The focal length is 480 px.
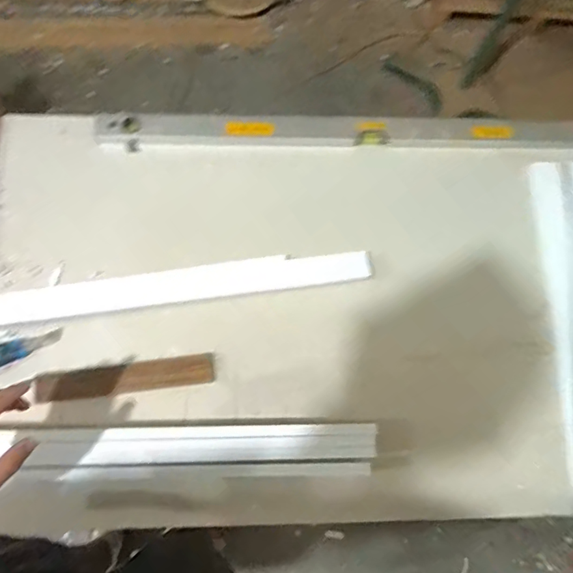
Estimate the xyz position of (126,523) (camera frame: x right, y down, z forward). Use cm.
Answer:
(-23.5, 34.9, 69.4)

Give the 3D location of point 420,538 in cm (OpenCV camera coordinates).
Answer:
(39.5, 74.2, 139.8)

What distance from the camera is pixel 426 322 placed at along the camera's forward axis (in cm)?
83.0

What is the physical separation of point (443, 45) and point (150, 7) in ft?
3.857

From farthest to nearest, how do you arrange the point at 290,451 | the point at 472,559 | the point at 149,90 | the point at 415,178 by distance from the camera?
the point at 149,90 > the point at 472,559 > the point at 415,178 > the point at 290,451

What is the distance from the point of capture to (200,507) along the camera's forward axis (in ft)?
2.254

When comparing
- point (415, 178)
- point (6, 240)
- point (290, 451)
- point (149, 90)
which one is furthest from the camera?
point (149, 90)

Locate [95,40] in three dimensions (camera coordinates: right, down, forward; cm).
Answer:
(-75.0, -96.3, 187.7)

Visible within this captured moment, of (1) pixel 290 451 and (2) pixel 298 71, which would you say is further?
(2) pixel 298 71

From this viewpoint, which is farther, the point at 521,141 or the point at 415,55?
the point at 415,55

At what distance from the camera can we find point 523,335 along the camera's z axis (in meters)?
0.782

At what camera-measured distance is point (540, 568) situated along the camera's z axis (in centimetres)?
136.6

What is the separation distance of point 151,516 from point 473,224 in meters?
0.711

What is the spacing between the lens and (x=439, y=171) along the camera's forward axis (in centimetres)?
86.2

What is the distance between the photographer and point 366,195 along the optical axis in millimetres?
881

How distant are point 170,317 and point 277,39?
5.168ft

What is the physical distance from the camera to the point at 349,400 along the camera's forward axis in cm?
78.2

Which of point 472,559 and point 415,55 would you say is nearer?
point 472,559

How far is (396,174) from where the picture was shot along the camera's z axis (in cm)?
87.5

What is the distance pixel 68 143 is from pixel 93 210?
0.127 meters

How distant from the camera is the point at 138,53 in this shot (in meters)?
1.882

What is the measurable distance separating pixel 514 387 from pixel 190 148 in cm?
67.5

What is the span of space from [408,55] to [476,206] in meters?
1.356
